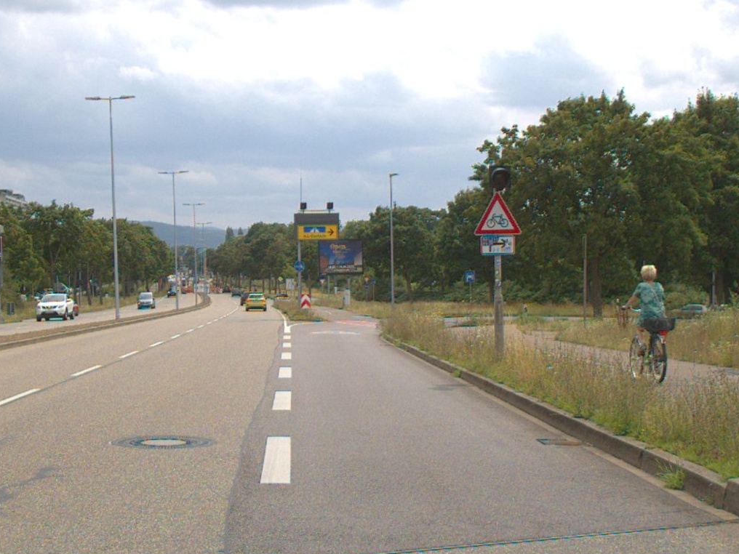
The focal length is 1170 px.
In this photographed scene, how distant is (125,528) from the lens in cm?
753

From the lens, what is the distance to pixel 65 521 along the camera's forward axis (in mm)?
7635

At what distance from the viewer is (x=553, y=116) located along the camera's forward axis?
71114mm

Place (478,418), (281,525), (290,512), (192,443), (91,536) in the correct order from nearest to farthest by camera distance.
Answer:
(91,536) < (281,525) < (290,512) < (192,443) < (478,418)

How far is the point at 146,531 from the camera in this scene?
7.38 metres

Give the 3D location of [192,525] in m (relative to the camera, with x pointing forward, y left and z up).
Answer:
(7.58, 1.15, -1.55)

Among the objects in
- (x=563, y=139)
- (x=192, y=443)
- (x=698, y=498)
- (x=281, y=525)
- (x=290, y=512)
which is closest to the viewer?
(x=281, y=525)

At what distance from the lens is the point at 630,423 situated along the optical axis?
1181cm

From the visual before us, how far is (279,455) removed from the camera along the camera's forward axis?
11.0 meters

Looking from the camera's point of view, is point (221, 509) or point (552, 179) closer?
point (221, 509)

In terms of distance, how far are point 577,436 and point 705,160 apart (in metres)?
58.5

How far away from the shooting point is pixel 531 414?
15.4m

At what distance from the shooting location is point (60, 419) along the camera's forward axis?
548 inches

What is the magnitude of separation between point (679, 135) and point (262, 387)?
5347cm

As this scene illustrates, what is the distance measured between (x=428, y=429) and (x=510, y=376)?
5602 millimetres

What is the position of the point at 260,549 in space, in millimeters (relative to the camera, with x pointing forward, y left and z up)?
(6967, 648, -1546)

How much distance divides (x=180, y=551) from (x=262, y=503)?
167cm

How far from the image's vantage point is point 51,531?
24.1 ft

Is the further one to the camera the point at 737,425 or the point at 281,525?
the point at 737,425

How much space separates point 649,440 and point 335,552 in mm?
5008

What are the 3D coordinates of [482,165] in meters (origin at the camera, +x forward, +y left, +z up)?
(70.02, -6.60, 6.28)

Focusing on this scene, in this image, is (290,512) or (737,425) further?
(737,425)

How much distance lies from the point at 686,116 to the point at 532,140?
1514 cm
